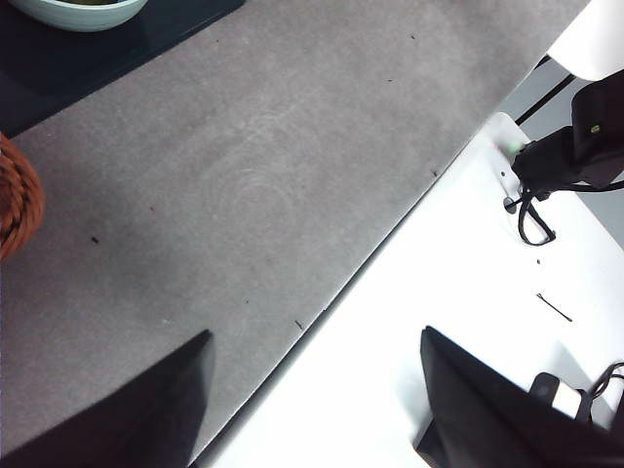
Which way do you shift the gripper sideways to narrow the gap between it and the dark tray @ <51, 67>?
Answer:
Left
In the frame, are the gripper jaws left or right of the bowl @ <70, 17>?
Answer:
Right
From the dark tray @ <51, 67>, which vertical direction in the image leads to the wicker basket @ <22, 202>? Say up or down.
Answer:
Down
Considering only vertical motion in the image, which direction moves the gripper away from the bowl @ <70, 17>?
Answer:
Down
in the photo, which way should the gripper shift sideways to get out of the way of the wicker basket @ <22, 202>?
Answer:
Right
